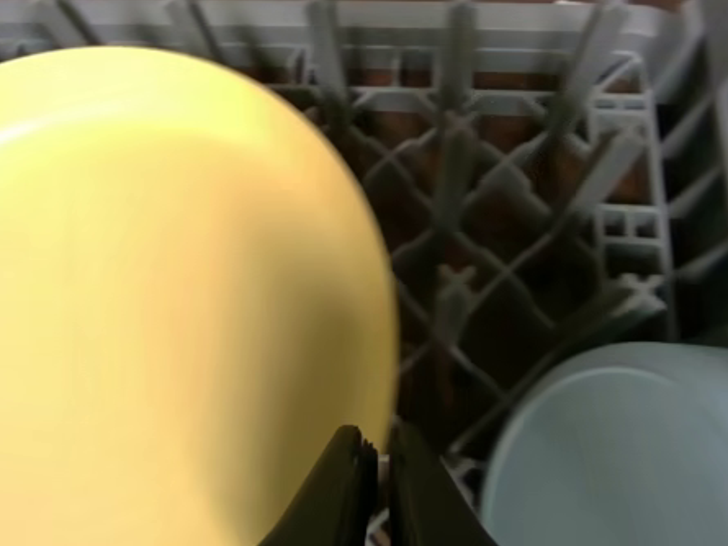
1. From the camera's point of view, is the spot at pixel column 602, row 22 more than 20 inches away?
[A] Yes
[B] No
B
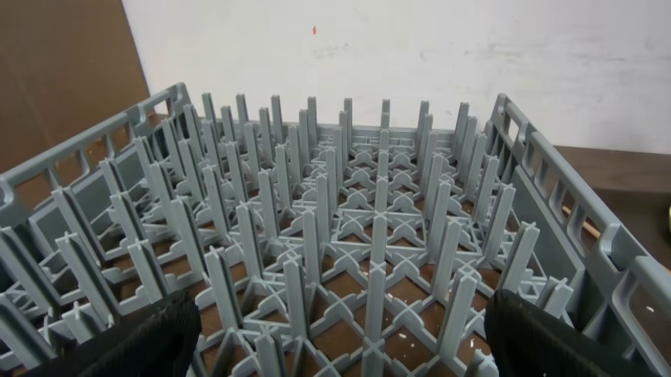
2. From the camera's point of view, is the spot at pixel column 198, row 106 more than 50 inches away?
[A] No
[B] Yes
A
